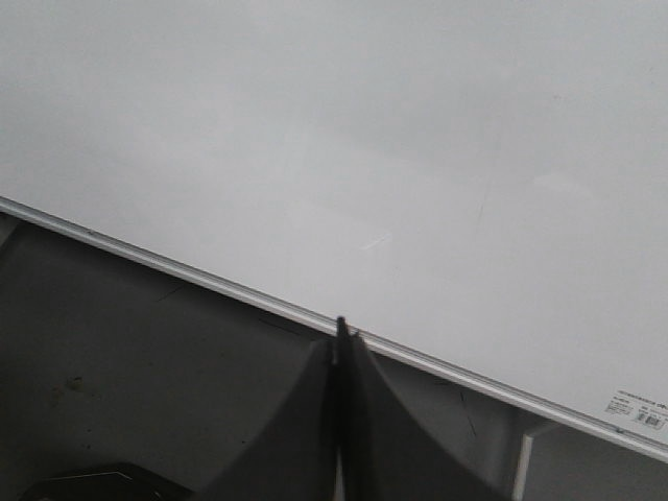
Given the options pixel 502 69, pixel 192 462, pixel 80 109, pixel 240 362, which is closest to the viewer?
pixel 502 69

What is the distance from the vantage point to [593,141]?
341mm

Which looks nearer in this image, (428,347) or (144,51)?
(144,51)

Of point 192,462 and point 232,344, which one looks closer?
point 192,462

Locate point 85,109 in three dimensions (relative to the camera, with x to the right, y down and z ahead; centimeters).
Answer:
(-21.8, -11.5, 46.1)

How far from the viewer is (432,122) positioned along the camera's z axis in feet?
1.213

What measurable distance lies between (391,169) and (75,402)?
1.041m

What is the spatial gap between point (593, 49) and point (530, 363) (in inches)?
9.99

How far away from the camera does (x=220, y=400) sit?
1143mm

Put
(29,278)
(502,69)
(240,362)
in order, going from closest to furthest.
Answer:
1. (502,69)
2. (240,362)
3. (29,278)

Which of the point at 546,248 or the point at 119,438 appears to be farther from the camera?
the point at 119,438

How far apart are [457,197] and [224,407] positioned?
0.909 metres

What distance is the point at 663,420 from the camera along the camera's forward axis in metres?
0.425

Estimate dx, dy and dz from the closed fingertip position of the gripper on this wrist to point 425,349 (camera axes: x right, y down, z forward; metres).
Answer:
(0.083, 0.068, 0.351)

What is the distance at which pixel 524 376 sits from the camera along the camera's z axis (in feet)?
1.467

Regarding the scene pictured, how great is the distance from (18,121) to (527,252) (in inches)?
18.53

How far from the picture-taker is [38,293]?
125.9 centimetres

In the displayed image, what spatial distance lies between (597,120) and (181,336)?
106.6 cm

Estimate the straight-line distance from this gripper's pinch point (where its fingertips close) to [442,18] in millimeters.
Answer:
289

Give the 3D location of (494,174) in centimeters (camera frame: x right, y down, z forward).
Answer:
(11.8, -4.6, 37.3)

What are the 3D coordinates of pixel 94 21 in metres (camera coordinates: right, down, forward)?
(-0.191, -0.175, 0.419)

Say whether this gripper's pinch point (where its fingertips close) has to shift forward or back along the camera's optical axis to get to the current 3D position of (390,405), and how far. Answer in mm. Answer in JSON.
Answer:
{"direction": "back", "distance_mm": 33}

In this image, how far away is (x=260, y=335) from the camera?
121.2cm

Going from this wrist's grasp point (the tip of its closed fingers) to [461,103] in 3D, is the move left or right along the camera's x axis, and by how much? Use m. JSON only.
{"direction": "right", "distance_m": 0.088}

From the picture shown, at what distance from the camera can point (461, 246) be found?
409 millimetres

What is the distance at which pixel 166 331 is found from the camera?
121.6 centimetres

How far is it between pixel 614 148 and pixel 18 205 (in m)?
0.551
